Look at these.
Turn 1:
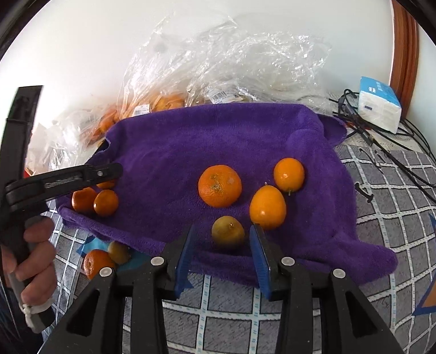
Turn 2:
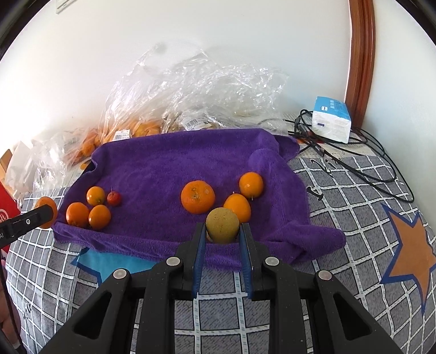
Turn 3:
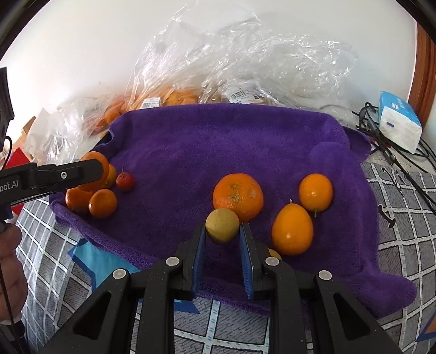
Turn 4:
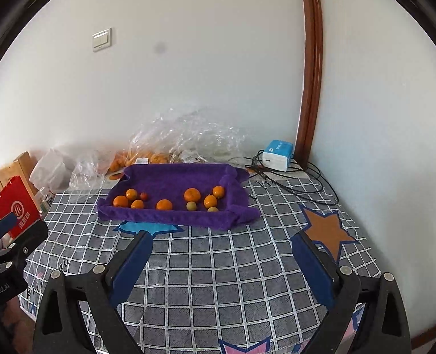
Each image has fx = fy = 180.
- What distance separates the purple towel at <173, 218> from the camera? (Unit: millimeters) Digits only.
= 374
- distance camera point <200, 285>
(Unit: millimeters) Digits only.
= 259
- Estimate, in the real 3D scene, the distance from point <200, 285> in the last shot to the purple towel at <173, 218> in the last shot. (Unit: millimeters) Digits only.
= 163
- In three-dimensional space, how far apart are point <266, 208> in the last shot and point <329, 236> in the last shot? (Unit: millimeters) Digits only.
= 173
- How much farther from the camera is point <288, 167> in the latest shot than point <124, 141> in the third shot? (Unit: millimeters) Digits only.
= 346
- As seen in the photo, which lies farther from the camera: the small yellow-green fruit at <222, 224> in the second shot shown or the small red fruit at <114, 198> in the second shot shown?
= small red fruit
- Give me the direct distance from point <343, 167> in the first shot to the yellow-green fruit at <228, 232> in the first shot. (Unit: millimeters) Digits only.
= 134
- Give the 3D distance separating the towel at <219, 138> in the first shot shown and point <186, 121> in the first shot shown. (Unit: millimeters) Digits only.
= 66
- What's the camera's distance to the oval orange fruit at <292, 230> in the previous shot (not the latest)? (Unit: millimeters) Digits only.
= 107
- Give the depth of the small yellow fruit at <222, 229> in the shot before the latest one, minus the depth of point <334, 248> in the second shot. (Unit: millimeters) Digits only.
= -22
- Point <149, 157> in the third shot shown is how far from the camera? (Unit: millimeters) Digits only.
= 223
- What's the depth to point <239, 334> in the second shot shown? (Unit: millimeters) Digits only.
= 111
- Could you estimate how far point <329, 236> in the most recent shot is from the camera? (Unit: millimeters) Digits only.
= 331
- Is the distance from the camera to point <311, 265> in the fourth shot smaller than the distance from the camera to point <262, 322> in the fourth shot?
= yes
